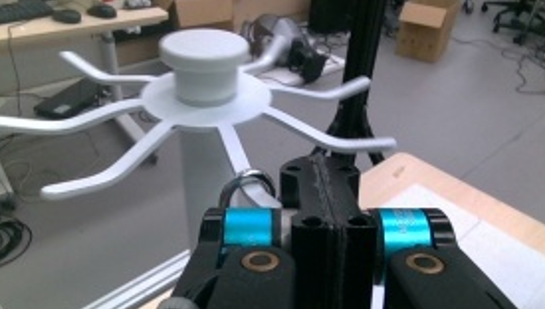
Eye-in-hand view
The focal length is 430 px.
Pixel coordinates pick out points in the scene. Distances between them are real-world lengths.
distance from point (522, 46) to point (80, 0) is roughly 335cm
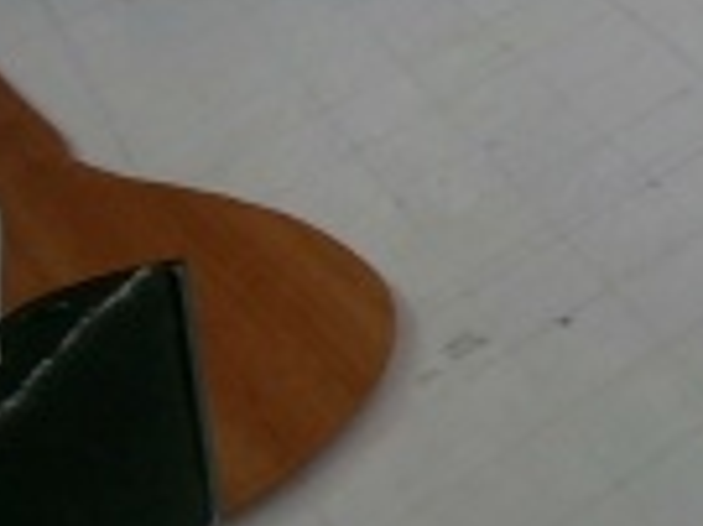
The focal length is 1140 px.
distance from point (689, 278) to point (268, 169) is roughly 11cm
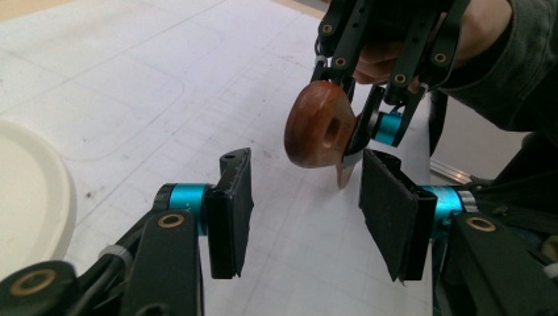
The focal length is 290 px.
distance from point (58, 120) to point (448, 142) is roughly 160cm
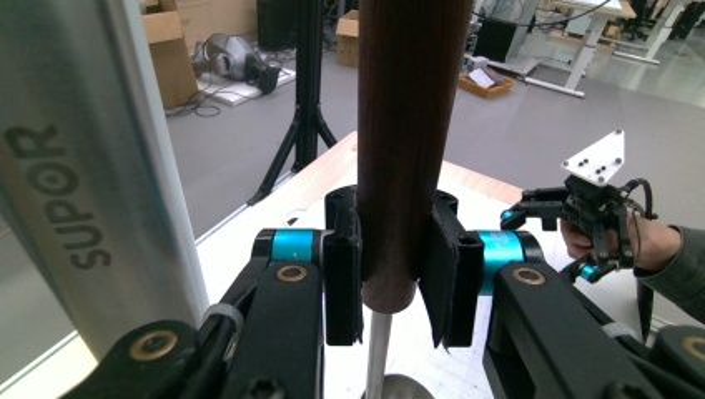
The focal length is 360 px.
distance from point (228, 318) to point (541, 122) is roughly 295cm
